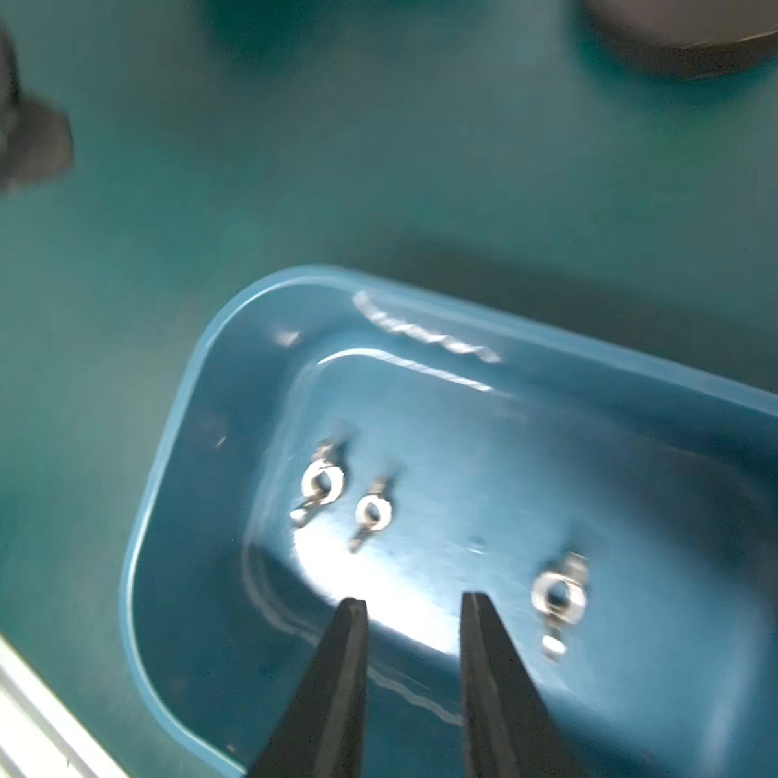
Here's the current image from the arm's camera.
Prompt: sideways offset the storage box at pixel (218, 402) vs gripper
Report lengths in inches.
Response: left by 3.0

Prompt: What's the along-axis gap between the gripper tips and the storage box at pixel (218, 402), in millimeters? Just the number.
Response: 103

